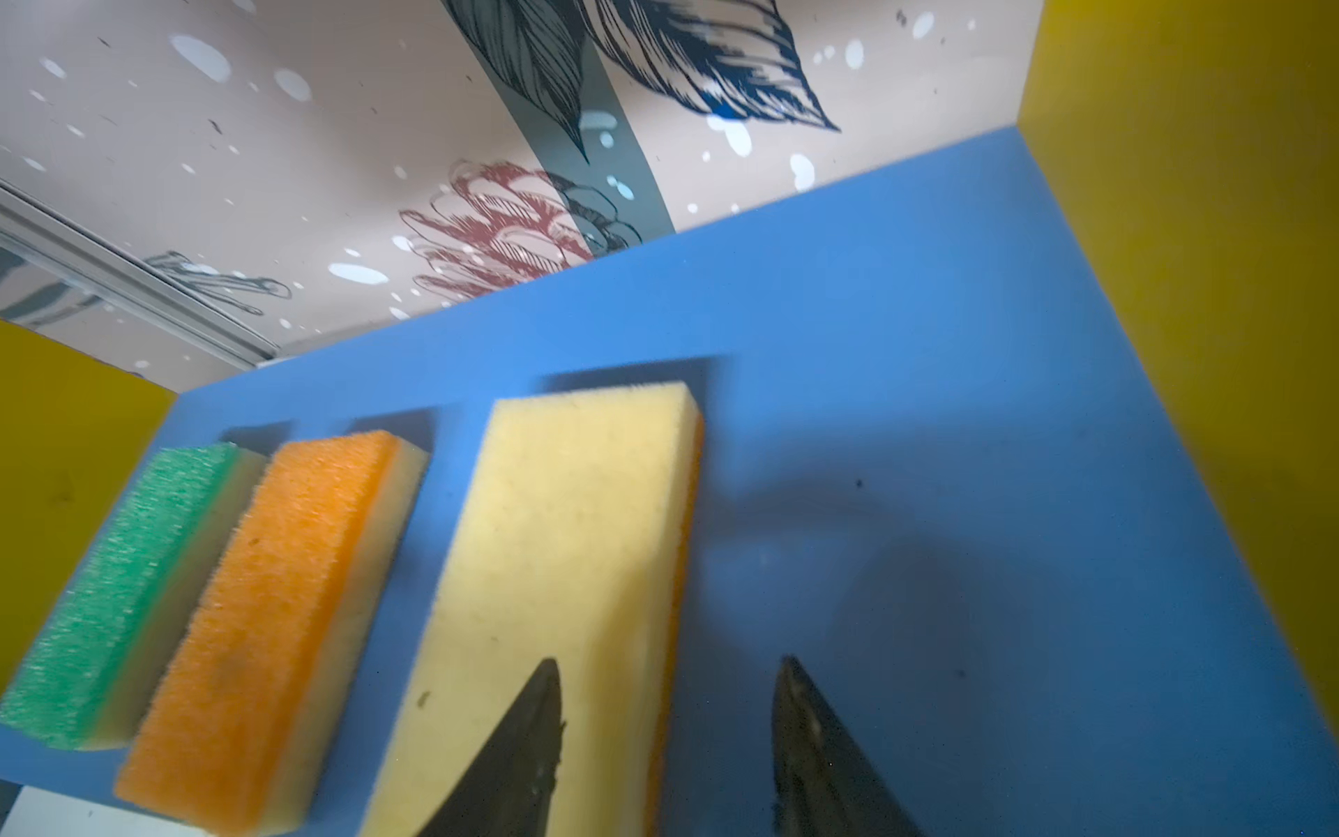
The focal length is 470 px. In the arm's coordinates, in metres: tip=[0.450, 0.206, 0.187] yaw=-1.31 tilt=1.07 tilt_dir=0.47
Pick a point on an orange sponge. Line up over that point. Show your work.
Orange sponge: at (230, 745)
Going straight down, the gripper lands at: (701, 689)
Offset right in the image ~ -0.145 m
Offset up in the image ~ -0.011 m
Image right, in the arm's axes = (cos(yaw), sin(yaw)) = (cos(-1.31), sin(-1.31)) = (0.258, -0.966)
Image up, in the arm's axes = (-sin(yaw), cos(yaw)) = (0.966, 0.258)
Move = offset right * image right + offset up * image up = -0.145 * (0.258, -0.966) + (-0.011) * (0.966, 0.258) = (-0.048, 0.137) m
Goal = tip + move = (0.450, 0.206) + (-0.048, 0.137) = (0.402, 0.343) m
Distance to move = sqrt((-0.048)**2 + 0.137**2) = 0.145 m
Lined up already (within 0.02 m)? 0.145 >= 0.02, so no
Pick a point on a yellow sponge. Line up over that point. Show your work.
Yellow sponge: at (569, 550)
Going straight down, the gripper lands at: (701, 689)
Offset right in the image ~ -0.029 m
Offset up in the image ~ 0.030 m
Image right, in the arm's axes = (cos(yaw), sin(yaw)) = (cos(-1.31), sin(-1.31)) = (0.258, -0.966)
Image up, in the arm's axes = (-sin(yaw), cos(yaw)) = (0.966, 0.258)
Move = offset right * image right + offset up * image up = -0.029 * (0.258, -0.966) + 0.030 * (0.966, 0.258) = (0.021, 0.036) m
Goal = tip + move = (0.450, 0.206) + (0.021, 0.036) = (0.471, 0.242) m
Distance to move = sqrt(0.021**2 + 0.036**2) = 0.042 m
Lined up already (within 0.02 m)? 0.042 >= 0.02, so no
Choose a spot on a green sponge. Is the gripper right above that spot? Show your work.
Green sponge: at (169, 513)
Going straight down, the gripper lands at: (701, 689)
Offset right in the image ~ -0.248 m
Offset up in the image ~ 0.074 m
Image right, in the arm's axes = (cos(yaw), sin(yaw)) = (cos(-1.31), sin(-1.31)) = (0.258, -0.966)
Image up, in the arm's axes = (-sin(yaw), cos(yaw)) = (0.966, 0.258)
Move = offset right * image right + offset up * image up = -0.248 * (0.258, -0.966) + 0.074 * (0.966, 0.258) = (0.007, 0.259) m
Goal = tip + move = (0.450, 0.206) + (0.007, 0.259) = (0.457, 0.465) m
Distance to move = sqrt(0.007**2 + 0.259**2) = 0.259 m
Lined up (within 0.02 m)? 0.259 >= 0.02, so no
